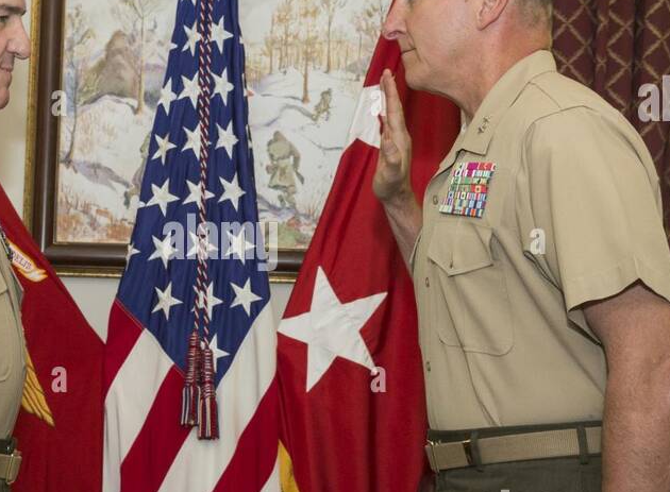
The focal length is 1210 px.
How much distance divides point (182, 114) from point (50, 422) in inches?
35.2

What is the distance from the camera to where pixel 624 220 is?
6.01 ft

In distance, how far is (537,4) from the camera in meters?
2.28

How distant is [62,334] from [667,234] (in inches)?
66.9

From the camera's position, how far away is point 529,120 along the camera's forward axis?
200cm

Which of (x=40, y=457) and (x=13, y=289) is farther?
(x=40, y=457)

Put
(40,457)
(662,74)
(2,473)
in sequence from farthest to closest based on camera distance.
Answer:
(662,74) > (40,457) > (2,473)

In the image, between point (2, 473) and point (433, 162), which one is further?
point (433, 162)

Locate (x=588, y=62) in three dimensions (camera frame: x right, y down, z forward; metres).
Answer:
(0.72, -0.52, 3.55)

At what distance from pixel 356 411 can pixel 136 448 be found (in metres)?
0.58

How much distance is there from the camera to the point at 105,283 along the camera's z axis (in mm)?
3420

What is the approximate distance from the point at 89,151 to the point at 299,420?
993mm

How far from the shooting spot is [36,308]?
3.05m

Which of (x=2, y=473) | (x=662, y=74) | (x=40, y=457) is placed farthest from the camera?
(x=662, y=74)

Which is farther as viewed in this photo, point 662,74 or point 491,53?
point 662,74

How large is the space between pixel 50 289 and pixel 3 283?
1019 millimetres

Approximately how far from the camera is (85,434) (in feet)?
10.1

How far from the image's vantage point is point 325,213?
3.27 metres

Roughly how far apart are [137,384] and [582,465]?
1.52 metres

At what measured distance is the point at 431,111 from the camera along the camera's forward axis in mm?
3230

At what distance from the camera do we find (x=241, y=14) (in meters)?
3.52

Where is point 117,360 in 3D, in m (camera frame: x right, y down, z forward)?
(-0.57, 0.30, 3.12)

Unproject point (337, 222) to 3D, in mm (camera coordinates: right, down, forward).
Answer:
(5, -62, 3247)
